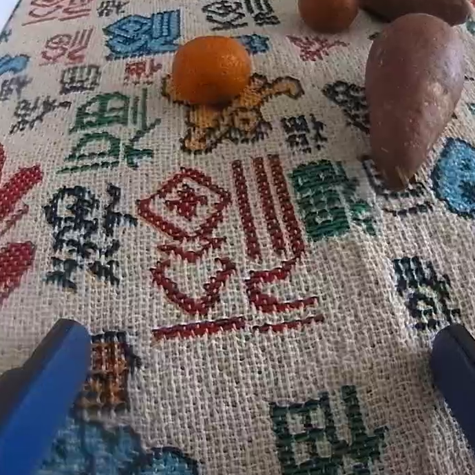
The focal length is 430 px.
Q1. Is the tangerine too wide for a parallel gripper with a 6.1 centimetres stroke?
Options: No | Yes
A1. No

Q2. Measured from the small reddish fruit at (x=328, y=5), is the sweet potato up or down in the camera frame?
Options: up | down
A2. down

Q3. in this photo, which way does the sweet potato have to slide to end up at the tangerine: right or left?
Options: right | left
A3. left

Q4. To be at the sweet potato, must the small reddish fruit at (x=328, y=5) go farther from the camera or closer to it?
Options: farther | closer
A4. closer

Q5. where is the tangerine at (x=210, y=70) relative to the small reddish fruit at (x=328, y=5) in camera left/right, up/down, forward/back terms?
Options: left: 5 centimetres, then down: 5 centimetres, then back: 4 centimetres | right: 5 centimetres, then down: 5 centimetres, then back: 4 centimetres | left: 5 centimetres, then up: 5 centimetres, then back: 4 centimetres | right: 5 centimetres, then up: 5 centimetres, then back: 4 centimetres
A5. left: 5 centimetres, then down: 5 centimetres, then back: 4 centimetres

